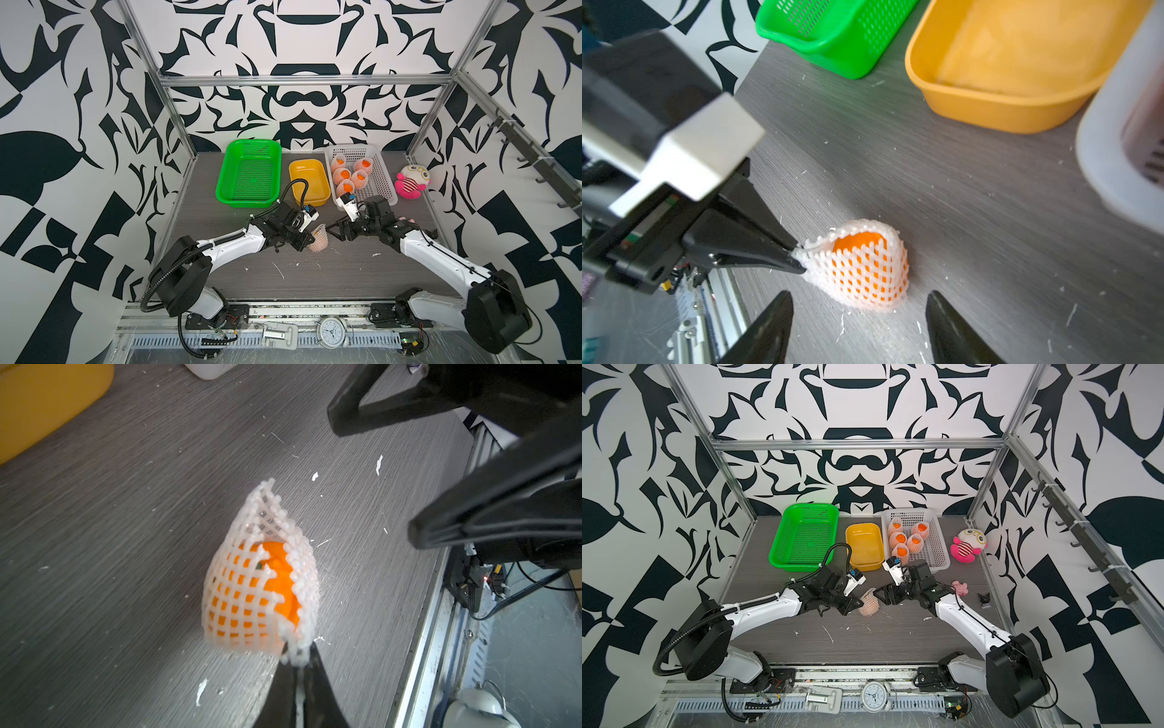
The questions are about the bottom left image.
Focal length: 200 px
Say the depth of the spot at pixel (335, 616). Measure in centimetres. 20.6 cm
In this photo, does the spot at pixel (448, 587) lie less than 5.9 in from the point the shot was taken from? No
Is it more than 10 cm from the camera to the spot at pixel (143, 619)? Yes
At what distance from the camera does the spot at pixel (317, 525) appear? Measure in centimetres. 21.9 cm
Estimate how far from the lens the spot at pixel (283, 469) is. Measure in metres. 0.216 m
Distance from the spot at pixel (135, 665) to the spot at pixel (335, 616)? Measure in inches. 6.4 in
